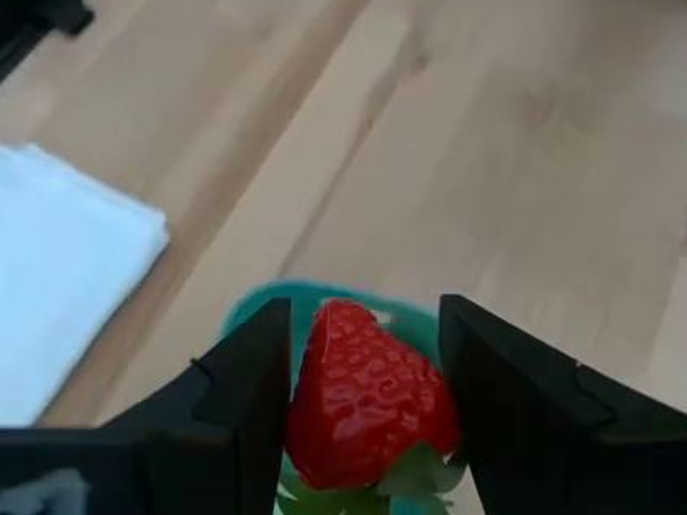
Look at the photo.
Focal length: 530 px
- What's the distance to the red strawberry from the camera position in m?
= 0.084
- Tell me the width of the red strawberry in the real world. (in m)
= 0.025
